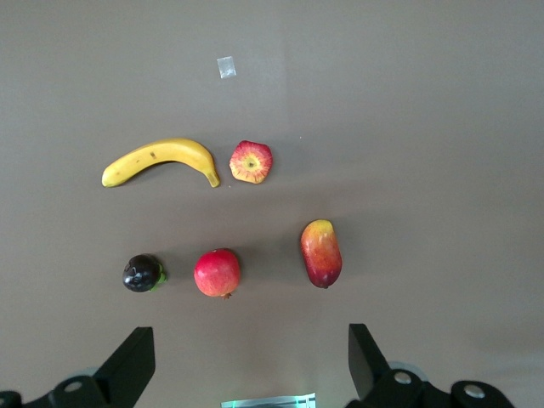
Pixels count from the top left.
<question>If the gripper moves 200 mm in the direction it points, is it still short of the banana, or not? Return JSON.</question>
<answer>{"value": true}</answer>
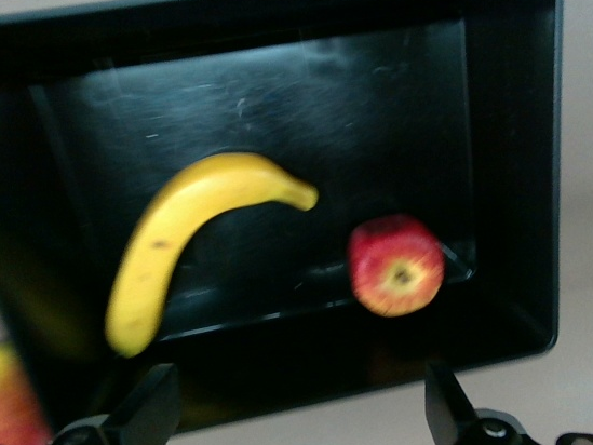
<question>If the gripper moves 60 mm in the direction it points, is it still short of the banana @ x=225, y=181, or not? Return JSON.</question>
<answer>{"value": true}</answer>
